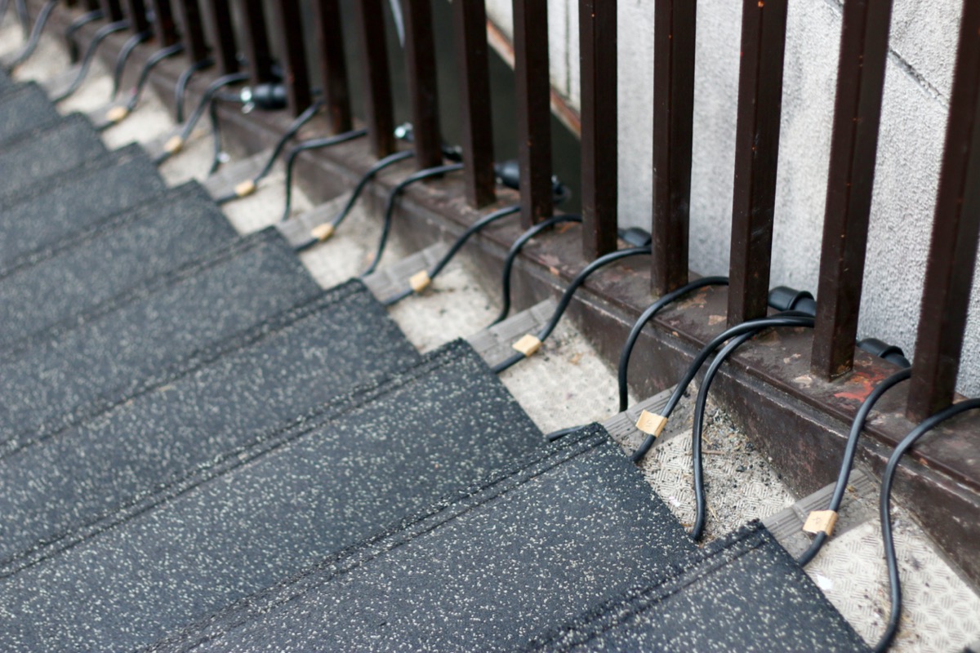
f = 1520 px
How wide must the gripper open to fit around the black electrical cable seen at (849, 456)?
0.01 m.
